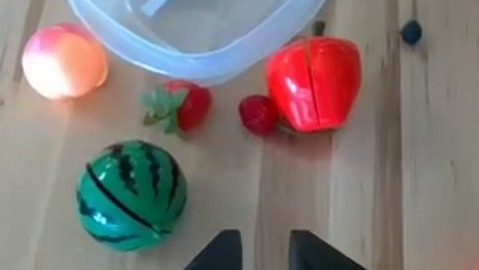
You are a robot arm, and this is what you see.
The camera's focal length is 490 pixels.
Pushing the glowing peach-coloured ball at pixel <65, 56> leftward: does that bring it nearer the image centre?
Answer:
no
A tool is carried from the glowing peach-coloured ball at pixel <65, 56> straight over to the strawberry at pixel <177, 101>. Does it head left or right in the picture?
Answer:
right
